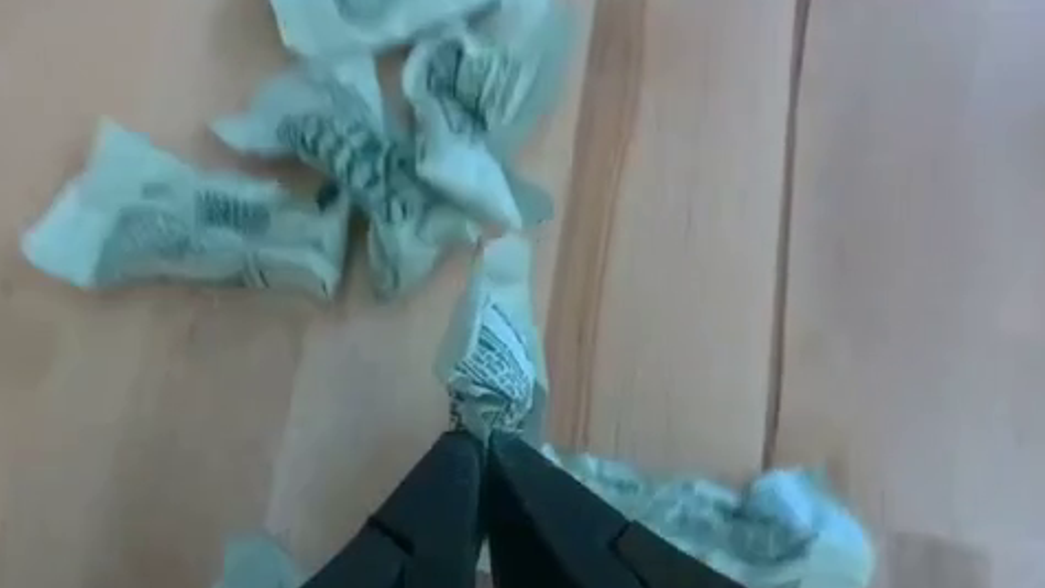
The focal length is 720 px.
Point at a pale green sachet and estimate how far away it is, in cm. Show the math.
Pixel: (150, 219)
Edge pixels: (61, 194), (340, 275)
Size in the image = sqrt((340 - 61)^2 + (275 - 194)^2) = 291 px
Real size ≈ 5.4 cm
Distance from the camera = focal length * real size / size in the image = 720 * 5.4 / 291 = 13.4 cm
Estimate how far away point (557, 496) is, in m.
0.081
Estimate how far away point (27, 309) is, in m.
0.129
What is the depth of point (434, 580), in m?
0.064
